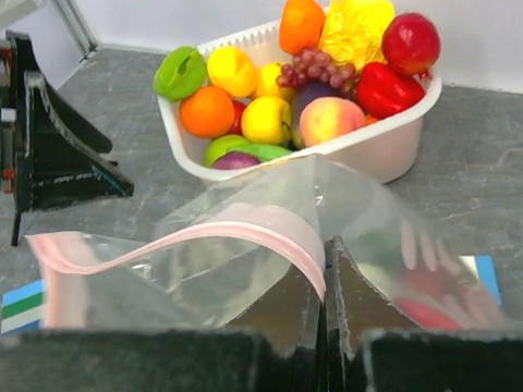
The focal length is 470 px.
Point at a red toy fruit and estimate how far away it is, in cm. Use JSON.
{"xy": [410, 37], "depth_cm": 54.6}
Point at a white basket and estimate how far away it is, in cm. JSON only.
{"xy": [377, 149], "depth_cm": 55.1}
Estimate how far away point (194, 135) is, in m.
0.640
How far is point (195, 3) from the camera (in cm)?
88.1
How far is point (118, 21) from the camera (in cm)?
98.0
